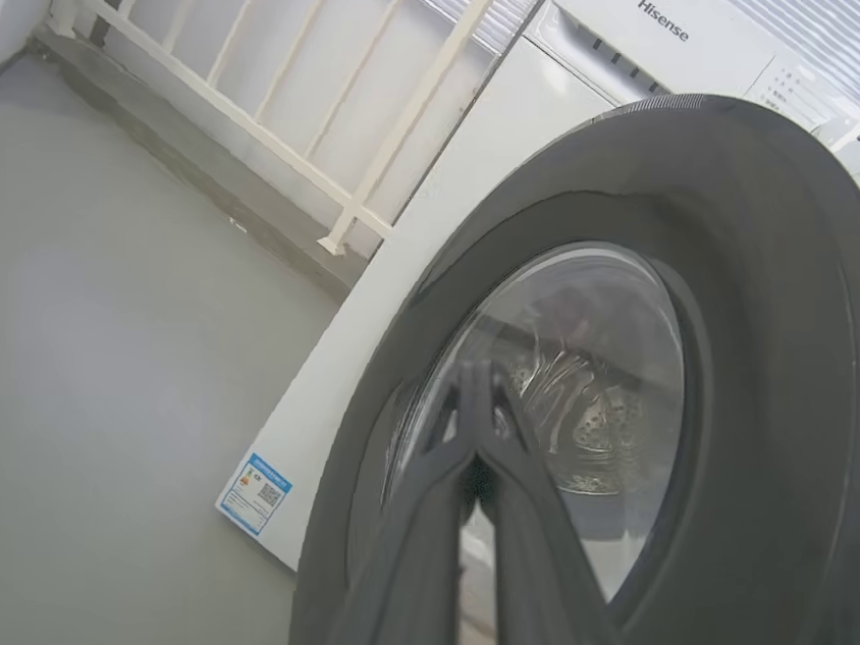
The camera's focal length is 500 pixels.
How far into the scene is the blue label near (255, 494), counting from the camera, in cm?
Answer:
From the lens, the blue label near (255, 494) is about 67.9 cm away.
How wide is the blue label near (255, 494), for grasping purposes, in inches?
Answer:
The real-world width of the blue label near (255, 494) is close to 2.8 in.
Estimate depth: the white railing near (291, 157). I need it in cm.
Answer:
Along the camera's viewing axis, the white railing near (291, 157) is 157.8 cm out.
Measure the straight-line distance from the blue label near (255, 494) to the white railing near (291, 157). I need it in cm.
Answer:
The Euclidean distance from the blue label near (255, 494) to the white railing near (291, 157) measures 122.6 cm.
